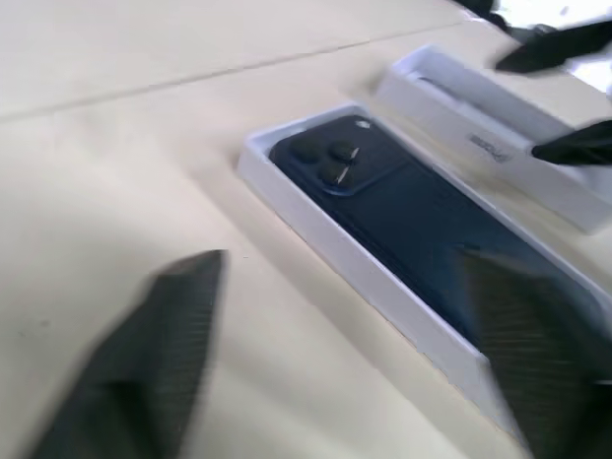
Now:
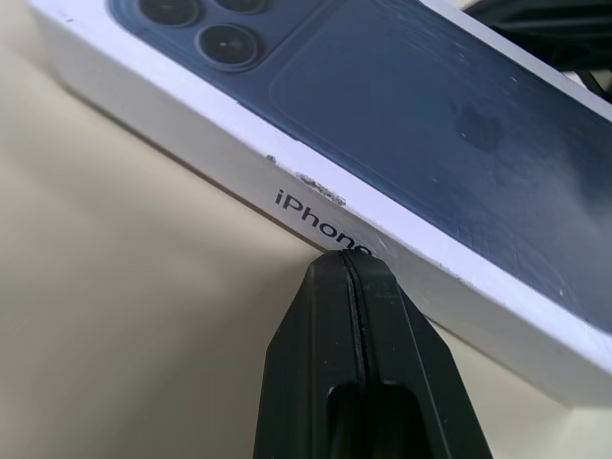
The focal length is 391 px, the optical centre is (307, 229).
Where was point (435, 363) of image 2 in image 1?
on the gripper
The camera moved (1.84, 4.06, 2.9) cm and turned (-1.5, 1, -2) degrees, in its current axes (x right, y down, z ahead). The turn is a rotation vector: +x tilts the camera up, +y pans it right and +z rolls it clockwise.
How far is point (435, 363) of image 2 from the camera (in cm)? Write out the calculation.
Match in image 1: it moves with the camera, so can't triangulate
Depth by eye ~ 6.1 cm
